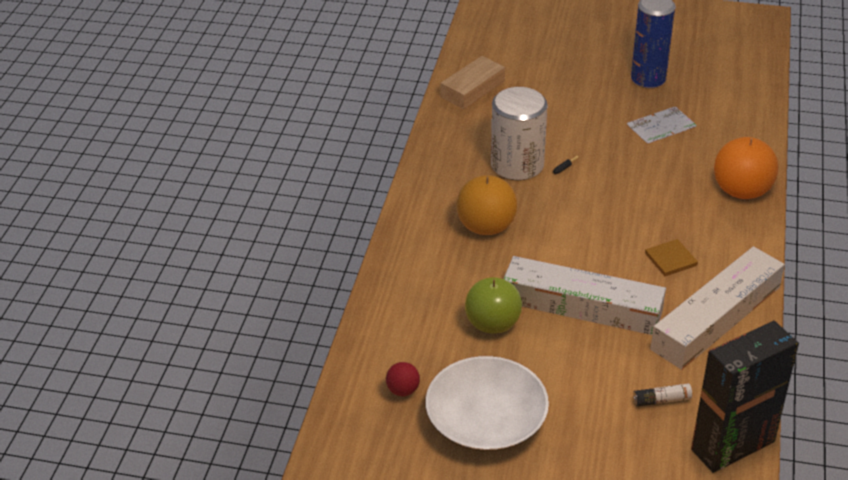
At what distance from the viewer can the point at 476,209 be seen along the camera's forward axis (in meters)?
1.708

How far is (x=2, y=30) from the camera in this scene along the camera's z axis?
12.036 feet

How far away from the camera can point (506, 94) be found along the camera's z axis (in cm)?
180.3

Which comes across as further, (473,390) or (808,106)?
(808,106)

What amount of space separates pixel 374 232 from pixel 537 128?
25.8cm

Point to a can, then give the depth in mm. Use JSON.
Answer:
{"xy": [652, 42], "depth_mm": 1938}

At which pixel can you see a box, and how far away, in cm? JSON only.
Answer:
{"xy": [587, 295], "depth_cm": 161.2}

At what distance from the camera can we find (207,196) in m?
3.120

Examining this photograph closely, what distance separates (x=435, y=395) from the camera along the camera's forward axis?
4.987 feet

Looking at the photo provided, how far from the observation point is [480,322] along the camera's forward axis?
1589mm

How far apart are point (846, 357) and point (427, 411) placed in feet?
4.863

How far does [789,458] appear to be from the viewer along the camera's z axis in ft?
8.247

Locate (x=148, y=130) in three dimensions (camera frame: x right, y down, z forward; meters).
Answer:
(-0.683, -0.272, 3.316)

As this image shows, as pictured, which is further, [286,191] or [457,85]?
[286,191]

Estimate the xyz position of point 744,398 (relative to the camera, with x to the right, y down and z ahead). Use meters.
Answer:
(0.334, 0.165, 1.392)

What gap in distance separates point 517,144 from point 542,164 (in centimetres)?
6.6

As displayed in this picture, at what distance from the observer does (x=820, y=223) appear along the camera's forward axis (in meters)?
3.013

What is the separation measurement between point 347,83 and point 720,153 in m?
1.797

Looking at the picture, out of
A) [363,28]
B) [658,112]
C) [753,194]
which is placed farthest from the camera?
[363,28]
